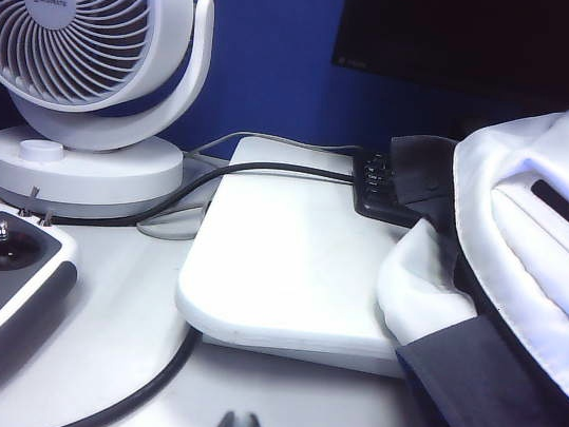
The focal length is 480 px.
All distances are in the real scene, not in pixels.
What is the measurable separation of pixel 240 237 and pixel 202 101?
14.16 inches

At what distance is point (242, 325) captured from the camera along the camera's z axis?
0.304m

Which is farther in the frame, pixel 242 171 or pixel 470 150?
pixel 242 171

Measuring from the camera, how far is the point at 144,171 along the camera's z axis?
492 millimetres

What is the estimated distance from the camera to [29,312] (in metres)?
0.299

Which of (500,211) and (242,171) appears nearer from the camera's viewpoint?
(500,211)

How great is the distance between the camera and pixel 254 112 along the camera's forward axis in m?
0.704

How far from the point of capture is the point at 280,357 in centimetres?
35.3

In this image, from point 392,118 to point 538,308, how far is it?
0.473 meters

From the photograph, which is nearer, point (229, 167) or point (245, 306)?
point (245, 306)

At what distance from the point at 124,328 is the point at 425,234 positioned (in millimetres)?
237

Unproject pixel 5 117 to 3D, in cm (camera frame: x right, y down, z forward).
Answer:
(-31.6, -10.9, 55.3)

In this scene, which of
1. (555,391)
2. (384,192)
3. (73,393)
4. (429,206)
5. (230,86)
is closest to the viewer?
(555,391)

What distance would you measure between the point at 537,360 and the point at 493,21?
403 millimetres

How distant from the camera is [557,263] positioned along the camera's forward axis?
10.26 inches

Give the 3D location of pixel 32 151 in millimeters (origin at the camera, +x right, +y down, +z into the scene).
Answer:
(-244, -60, 469)

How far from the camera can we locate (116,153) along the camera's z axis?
20.50 inches

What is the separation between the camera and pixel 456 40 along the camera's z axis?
0.531m

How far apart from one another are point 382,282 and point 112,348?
0.627ft

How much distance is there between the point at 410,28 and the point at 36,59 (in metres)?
0.375

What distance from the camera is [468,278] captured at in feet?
1.045

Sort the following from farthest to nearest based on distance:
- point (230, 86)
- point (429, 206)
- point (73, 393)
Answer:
point (230, 86) > point (429, 206) > point (73, 393)

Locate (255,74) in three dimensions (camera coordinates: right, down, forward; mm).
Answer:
(-40, -195, 678)
